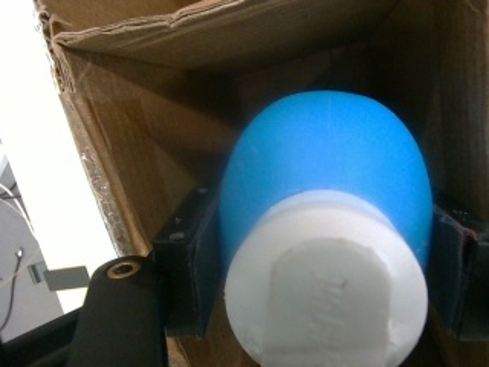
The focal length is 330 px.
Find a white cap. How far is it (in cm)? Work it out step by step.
Position in the image: (326, 288)
Opposite edges: (228, 278), (424, 278)
Size in pixels = 424 - 228 = 196 px
Real size ≈ 3.6 cm
Depth = focal length × real size / size in pixels = 330 × 3.6 / 196 = 6.1 cm
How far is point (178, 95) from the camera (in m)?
0.137
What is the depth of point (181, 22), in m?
0.075
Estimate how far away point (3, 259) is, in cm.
110.0
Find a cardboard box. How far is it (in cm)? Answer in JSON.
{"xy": [176, 101], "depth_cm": 13.6}
